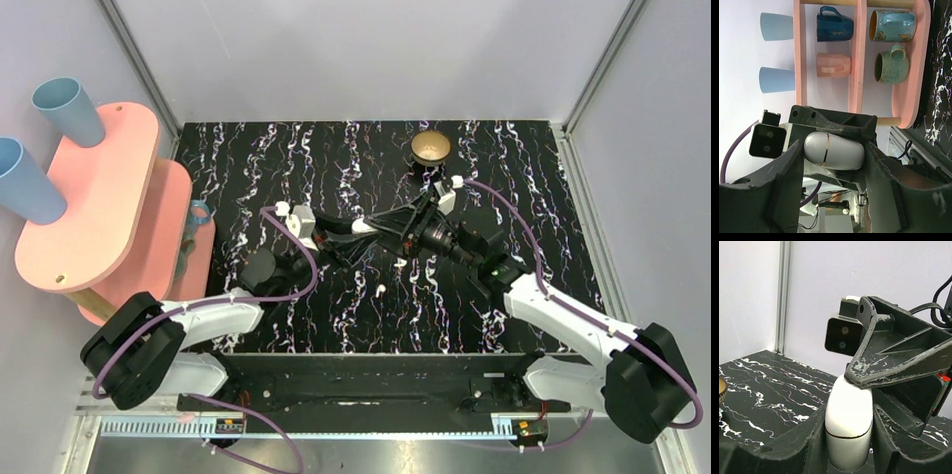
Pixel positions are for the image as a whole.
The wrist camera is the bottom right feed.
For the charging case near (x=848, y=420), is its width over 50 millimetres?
No
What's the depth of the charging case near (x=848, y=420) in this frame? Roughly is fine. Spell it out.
One hundred one millimetres
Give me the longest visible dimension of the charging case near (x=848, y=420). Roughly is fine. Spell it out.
Forty-three millimetres
